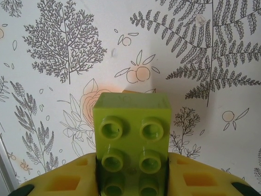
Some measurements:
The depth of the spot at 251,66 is 0.112 m.
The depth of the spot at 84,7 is 0.118 m.
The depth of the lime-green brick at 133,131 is 0.079 m.
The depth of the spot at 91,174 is 0.073 m.
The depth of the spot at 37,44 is 0.135 m.
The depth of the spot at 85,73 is 0.136 m.
